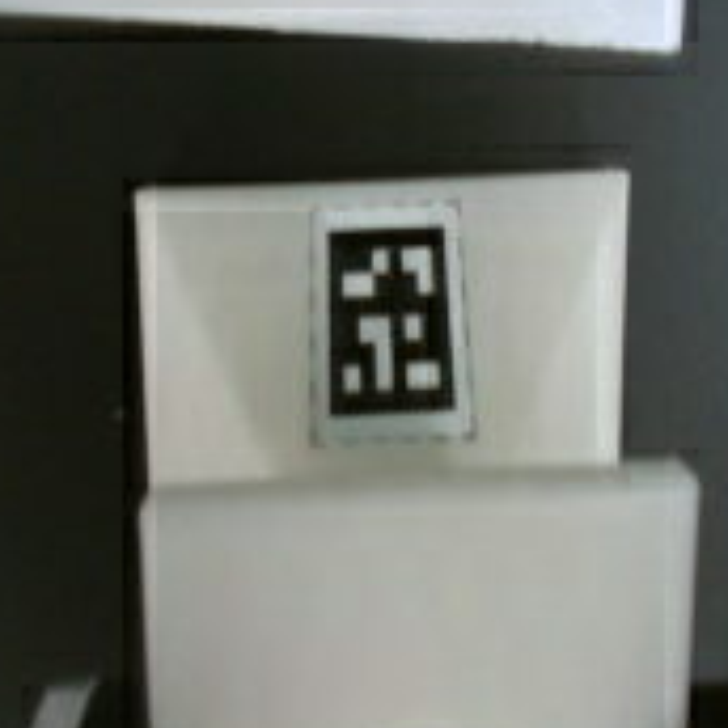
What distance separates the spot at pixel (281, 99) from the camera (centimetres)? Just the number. 12.5
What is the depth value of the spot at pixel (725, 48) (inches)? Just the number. 5.0
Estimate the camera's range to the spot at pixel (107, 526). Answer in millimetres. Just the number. 131
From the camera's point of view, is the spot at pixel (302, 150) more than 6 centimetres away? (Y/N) Y
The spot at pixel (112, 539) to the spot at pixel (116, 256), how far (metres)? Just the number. 0.031
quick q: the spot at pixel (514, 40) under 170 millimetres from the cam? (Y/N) Y
